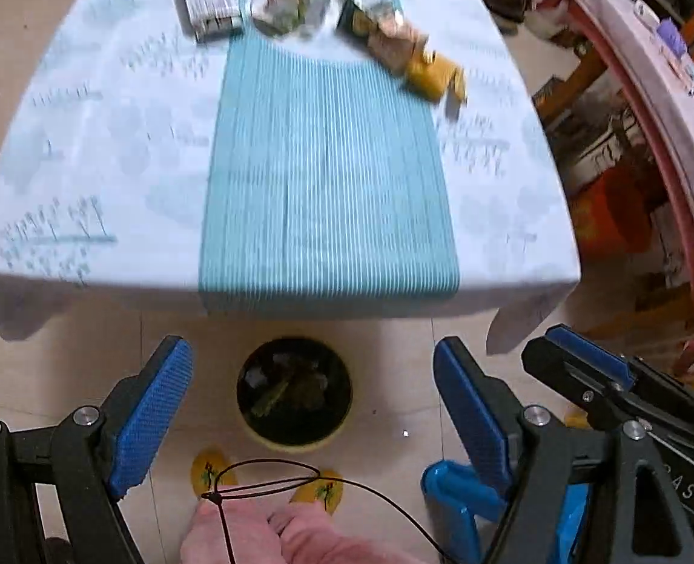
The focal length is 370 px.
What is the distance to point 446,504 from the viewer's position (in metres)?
0.907

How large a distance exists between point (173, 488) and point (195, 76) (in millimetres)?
972

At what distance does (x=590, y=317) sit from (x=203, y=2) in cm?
151.5

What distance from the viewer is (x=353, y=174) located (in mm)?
355

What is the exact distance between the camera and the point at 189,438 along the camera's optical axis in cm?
86.4

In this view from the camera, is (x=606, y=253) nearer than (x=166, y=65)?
No

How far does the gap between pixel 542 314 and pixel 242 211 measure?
42.1cm

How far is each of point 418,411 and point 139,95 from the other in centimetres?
98.1

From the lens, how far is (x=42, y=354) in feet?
2.565

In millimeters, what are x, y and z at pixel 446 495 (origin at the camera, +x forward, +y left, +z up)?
(902, -289, -608)

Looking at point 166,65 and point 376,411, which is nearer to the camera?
point 166,65

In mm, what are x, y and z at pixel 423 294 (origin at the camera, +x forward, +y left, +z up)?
(356, -73, -13)

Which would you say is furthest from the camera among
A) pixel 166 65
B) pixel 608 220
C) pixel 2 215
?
pixel 608 220

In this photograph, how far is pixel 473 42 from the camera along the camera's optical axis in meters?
0.475

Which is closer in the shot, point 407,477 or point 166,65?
point 166,65

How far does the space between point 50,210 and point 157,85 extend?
0.176 metres

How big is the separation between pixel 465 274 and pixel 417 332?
69.3cm

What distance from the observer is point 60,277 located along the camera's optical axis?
0.260m

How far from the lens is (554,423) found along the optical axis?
79mm

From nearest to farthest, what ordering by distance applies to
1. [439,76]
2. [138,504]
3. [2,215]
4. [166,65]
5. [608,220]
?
[2,215] < [166,65] < [439,76] < [138,504] < [608,220]

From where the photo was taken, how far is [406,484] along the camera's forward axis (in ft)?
3.097

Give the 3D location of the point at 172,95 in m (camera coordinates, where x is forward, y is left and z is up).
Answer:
(0.323, 0.182, 0.193)

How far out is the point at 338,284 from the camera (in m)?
0.325
